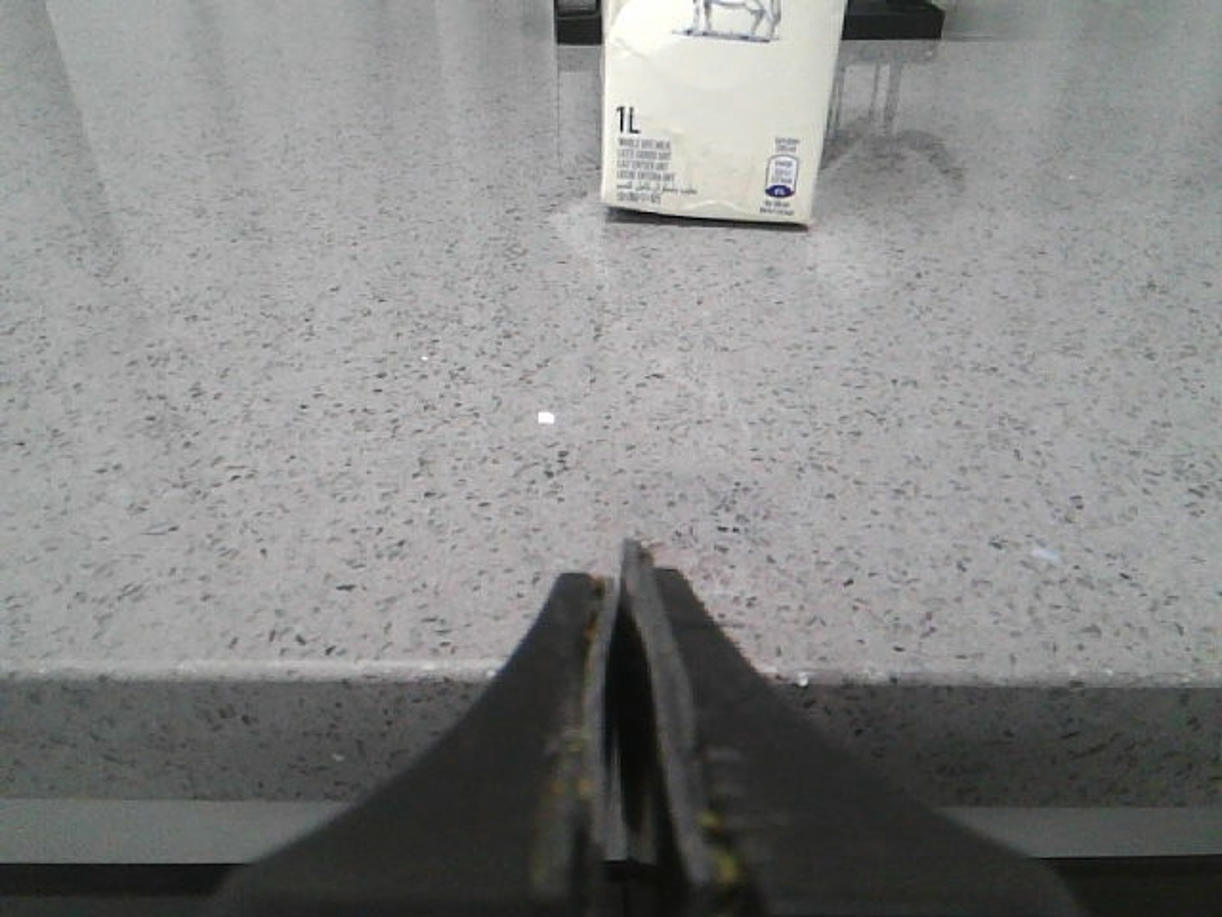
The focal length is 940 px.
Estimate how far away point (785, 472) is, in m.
0.211
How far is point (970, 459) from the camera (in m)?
0.214
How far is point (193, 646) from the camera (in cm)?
17.0
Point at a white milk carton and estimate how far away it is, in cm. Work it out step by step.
Location: (715, 85)
Edges: (604, 109), (826, 111)
Span in the image = √((826 - 604)² + (111 - 109)²) = 222 px
Real span ≈ 7.0 cm
Distance = focal length × real span / span in the image = 940 × 7.0 / 222 = 29.6 cm
